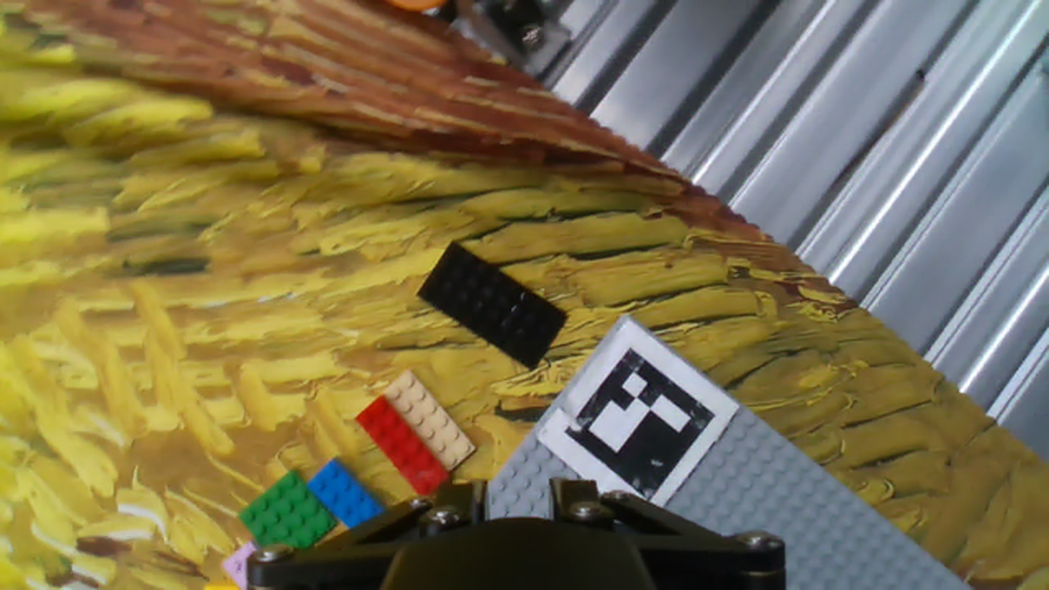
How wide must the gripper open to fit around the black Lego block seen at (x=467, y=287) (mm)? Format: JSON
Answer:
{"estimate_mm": 29}
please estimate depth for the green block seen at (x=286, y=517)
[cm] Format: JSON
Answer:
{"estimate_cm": 33.3}
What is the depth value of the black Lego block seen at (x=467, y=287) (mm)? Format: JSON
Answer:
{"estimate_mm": 340}
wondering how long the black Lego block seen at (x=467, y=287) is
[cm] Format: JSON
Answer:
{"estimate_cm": 6.3}
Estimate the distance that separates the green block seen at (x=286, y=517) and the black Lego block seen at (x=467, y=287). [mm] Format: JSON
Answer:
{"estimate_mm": 131}
